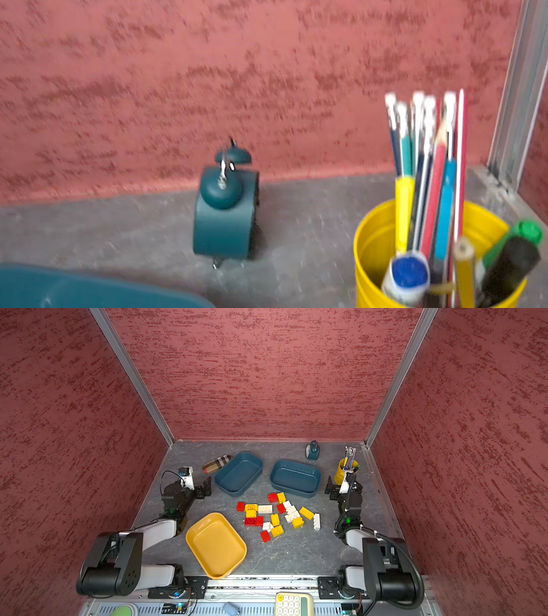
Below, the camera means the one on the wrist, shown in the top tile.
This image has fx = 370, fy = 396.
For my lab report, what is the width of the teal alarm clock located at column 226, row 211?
2.1 in.
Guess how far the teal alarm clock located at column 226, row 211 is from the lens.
12.9 in.
